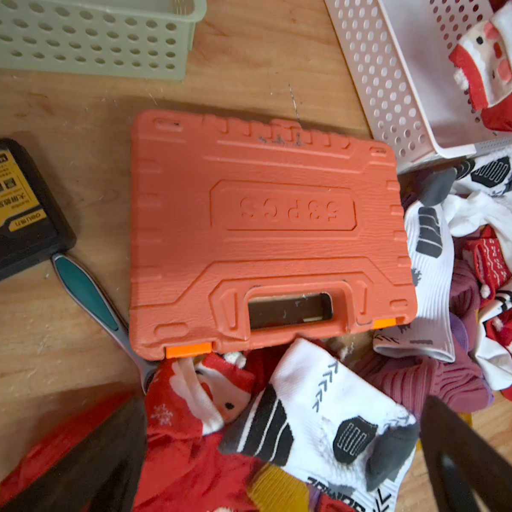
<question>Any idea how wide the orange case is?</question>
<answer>Approximately 10.1 inches.</answer>
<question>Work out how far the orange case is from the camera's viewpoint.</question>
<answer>Somewhere near 9.9 inches.</answer>
